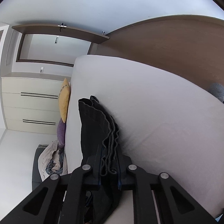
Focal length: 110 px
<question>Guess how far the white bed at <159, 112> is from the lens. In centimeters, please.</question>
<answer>About 13.1 cm.</answer>
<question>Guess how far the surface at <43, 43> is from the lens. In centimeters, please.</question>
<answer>About 223.3 cm.</answer>
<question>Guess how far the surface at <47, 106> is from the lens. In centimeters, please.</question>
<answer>About 244.7 cm.</answer>
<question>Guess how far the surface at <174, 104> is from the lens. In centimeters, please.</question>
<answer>About 11.3 cm.</answer>
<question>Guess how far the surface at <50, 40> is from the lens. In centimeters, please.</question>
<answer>About 231.1 cm.</answer>
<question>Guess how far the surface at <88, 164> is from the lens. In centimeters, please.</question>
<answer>About 8.7 cm.</answer>
